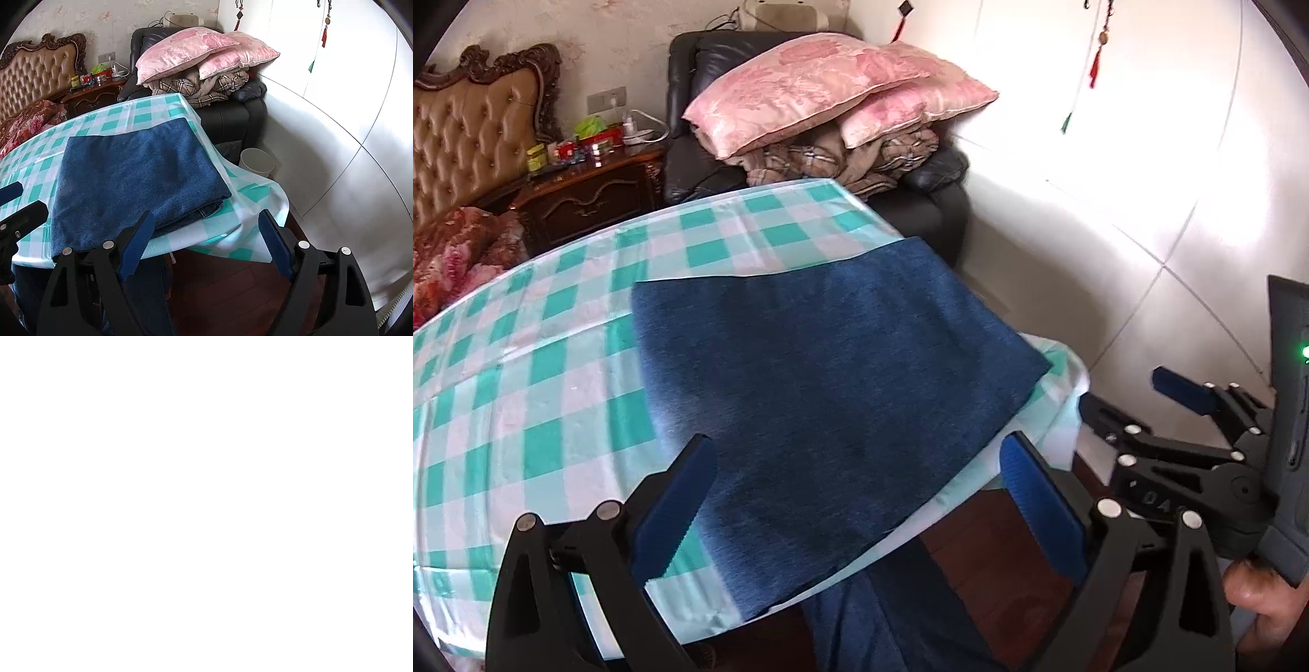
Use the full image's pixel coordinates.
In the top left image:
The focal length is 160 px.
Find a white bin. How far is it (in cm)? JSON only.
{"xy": [257, 161], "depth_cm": 101.4}
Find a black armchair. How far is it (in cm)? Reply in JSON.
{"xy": [232, 116], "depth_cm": 85.5}
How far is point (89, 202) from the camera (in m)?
0.20
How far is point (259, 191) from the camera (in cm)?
29.8
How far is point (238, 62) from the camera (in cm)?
71.6
